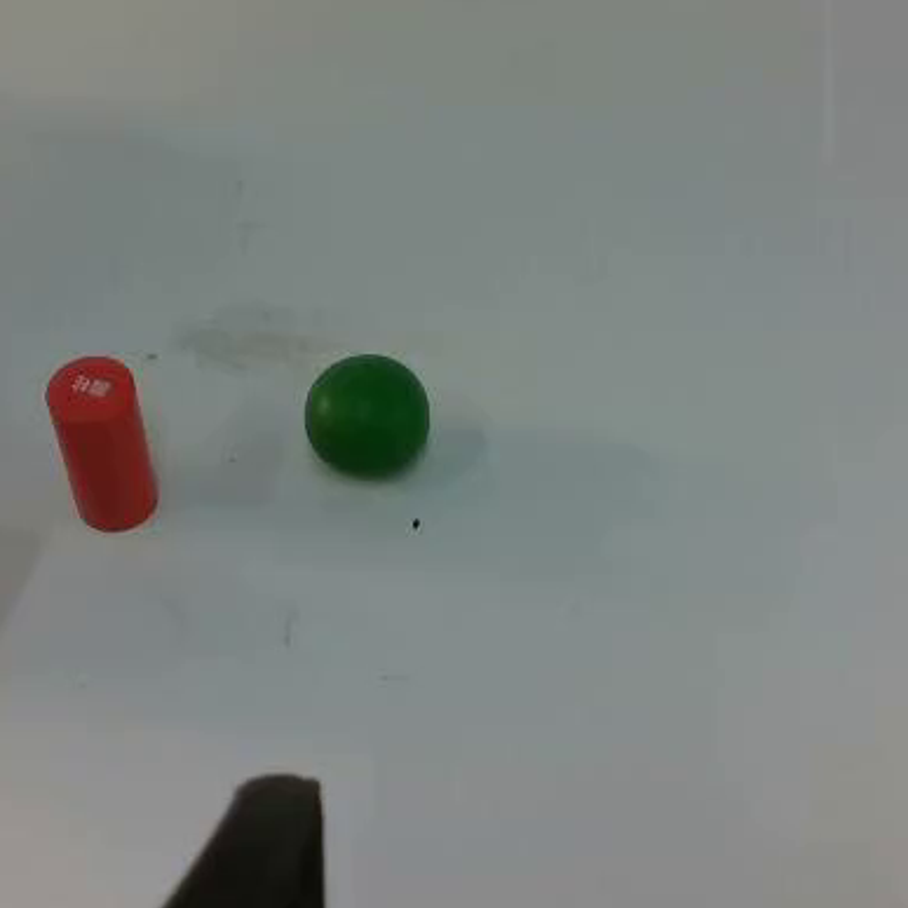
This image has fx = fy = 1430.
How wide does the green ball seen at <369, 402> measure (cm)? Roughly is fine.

4 centimetres.

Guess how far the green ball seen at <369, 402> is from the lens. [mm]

481 millimetres.

